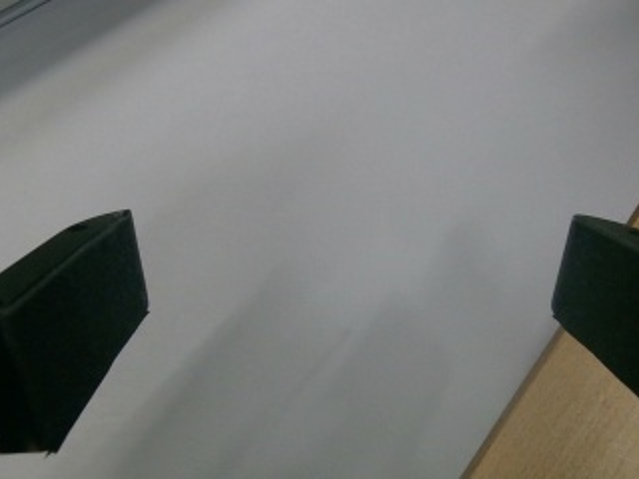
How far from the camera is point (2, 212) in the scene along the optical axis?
147 mm

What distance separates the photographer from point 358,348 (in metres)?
0.12

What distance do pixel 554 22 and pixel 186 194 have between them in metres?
0.17

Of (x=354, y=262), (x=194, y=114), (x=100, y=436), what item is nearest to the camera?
(x=100, y=436)

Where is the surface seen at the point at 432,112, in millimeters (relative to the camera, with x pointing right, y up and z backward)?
(43, 48, -165)

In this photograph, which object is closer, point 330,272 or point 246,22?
point 330,272

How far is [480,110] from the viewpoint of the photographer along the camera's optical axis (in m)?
0.17

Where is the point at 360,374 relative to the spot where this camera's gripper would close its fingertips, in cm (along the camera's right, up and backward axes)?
(0.1, -3.5, -0.8)

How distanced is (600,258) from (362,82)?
0.386 ft

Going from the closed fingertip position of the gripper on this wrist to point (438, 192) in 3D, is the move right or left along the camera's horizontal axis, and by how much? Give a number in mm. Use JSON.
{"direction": "right", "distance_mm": 31}

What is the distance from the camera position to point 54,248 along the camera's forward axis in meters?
0.07

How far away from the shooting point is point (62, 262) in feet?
0.20

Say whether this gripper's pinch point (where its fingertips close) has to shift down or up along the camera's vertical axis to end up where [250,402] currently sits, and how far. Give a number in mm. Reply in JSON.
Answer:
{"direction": "down", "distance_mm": 42}

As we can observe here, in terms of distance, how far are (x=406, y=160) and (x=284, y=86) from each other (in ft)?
0.19

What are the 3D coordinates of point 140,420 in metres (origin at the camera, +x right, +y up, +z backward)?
(-0.047, -0.048, -0.115)

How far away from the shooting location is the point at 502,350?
12.2 centimetres

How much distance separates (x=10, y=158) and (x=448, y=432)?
17.3 centimetres

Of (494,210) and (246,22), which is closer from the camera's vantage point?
(494,210)

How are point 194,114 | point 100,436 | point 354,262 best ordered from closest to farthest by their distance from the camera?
point 100,436 < point 354,262 < point 194,114

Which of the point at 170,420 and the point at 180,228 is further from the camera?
the point at 180,228

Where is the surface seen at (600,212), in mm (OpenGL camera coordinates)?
(94, 9, -144)

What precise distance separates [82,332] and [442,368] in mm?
91

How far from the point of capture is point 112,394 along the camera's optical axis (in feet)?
0.39

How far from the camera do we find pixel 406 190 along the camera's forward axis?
14.9 cm

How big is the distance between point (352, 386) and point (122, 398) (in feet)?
0.21

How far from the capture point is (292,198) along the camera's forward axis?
148 millimetres

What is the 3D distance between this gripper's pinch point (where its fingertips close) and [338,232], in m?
0.03
